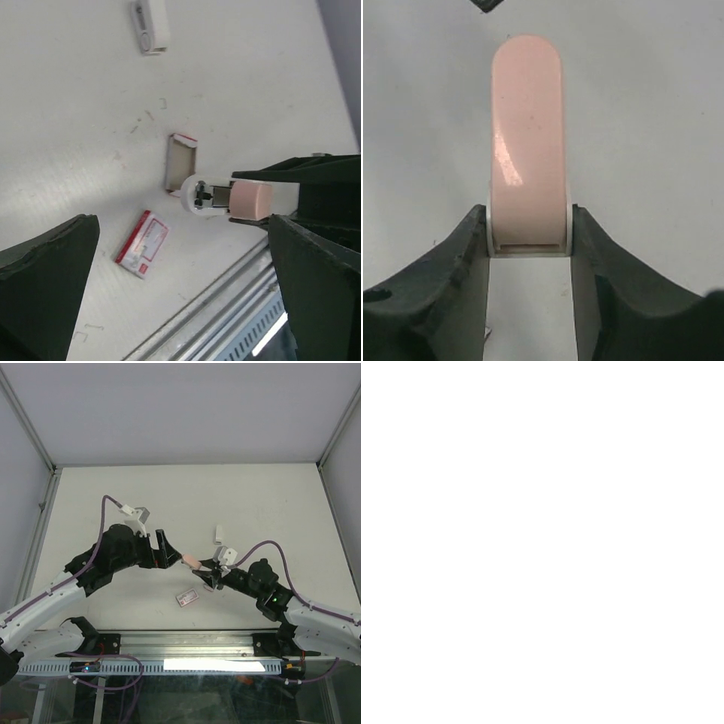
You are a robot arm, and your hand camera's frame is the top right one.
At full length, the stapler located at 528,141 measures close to 66 mm.
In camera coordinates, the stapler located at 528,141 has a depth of 125 mm.
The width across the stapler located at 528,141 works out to 21 mm.
